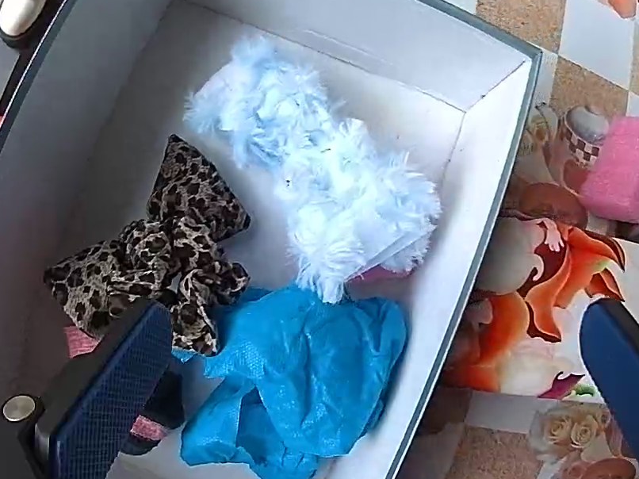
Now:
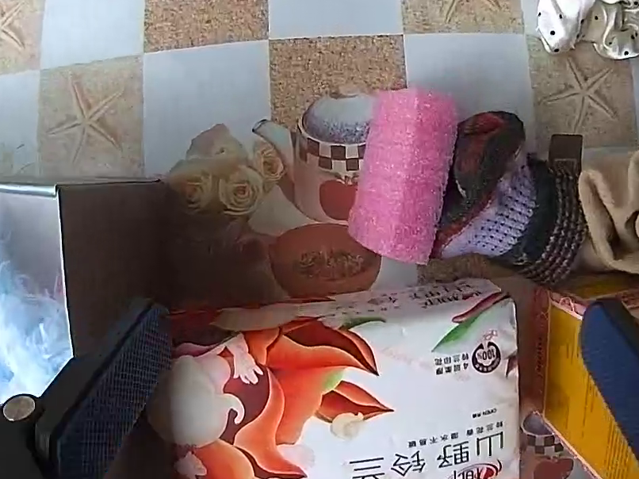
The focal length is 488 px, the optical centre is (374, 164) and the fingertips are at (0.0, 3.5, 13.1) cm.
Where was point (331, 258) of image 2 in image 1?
[558, 214]
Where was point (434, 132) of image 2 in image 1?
out of view
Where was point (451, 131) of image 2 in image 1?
out of view
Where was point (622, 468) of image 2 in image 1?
out of view
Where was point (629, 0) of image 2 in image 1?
out of view
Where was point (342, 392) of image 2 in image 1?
[603, 277]
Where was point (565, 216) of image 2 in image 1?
out of view
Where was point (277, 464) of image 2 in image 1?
[546, 324]
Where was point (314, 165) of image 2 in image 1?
[566, 146]
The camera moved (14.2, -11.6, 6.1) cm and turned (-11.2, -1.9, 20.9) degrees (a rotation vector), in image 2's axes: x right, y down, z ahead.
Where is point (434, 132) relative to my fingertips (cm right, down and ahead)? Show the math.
Same point in image 1: out of view, so can't triangulate
Depth by eye: about 19.2 cm
Right of the camera = (x - centre x) * depth / focal length = (434 - 374) * 19.2 / 488 = 2.4 cm
Down from the camera = (y - centre y) * depth / focal length = (132 - 164) * 19.2 / 488 = -1.3 cm
From the fingertips = (right, down, depth) - fingertips = (2.4, -1.3, 19.2) - (0.0, 3.5, 13.1) = (2.4, -4.8, 6.1) cm
Between the fingers? no
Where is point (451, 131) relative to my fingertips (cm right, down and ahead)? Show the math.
Same point in image 1: out of view, so can't triangulate
Depth by eye: about 19.5 cm
Right of the camera = (x - centre x) * depth / focal length = (451 - 374) * 19.5 / 488 = 3.1 cm
Down from the camera = (y - centre y) * depth / focal length = (131 - 164) * 19.5 / 488 = -1.3 cm
From the fingertips = (right, down, depth) - fingertips = (3.1, -1.3, 19.5) - (0.0, 3.5, 13.1) = (3.1, -4.8, 6.4) cm
Between the fingers? no
